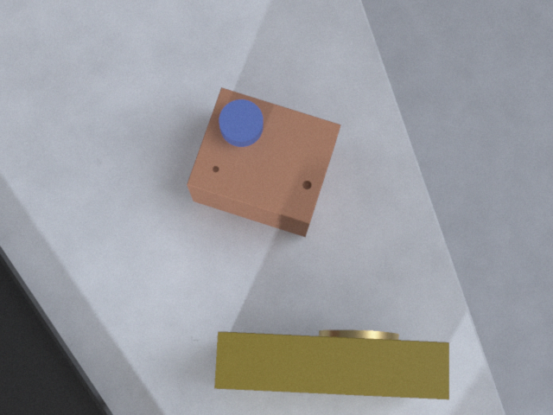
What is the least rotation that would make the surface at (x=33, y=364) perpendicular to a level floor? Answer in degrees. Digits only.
90
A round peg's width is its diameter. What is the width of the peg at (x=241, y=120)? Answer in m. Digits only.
0.028
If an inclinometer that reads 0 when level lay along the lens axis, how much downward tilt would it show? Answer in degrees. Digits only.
78
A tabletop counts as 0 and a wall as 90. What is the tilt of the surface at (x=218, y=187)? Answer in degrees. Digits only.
0
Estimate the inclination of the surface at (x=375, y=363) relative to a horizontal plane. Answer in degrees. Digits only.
0
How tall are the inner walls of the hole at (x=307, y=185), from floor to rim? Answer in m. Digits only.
0.005
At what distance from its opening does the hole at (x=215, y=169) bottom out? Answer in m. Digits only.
0.003
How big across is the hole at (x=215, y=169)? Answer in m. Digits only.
0.004
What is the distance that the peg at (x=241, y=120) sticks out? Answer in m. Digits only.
0.012
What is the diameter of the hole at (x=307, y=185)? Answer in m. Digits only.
0.006
